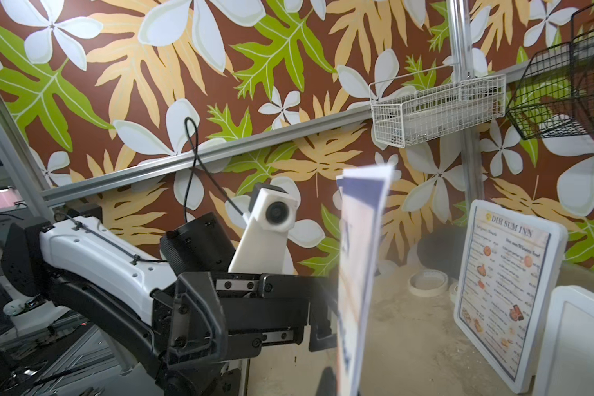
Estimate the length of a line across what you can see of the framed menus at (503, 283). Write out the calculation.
Actual size ~ 21.6 cm
Opposite edges: (485, 357), (521, 214)
Size in pixels = sqrt((521 - 485)**2 + (357 - 214)**2) = 147 px
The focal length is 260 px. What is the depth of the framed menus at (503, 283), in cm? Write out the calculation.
Distance = focal length * actual size / size in pixels = 260 * 21.6 / 147 = 38.2 cm
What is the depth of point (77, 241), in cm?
33.2
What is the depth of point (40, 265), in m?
0.344
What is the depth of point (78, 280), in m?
0.350
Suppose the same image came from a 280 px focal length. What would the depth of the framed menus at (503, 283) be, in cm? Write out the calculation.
Distance = focal length * actual size / size in pixels = 280 * 21.6 / 147 = 41.1 cm
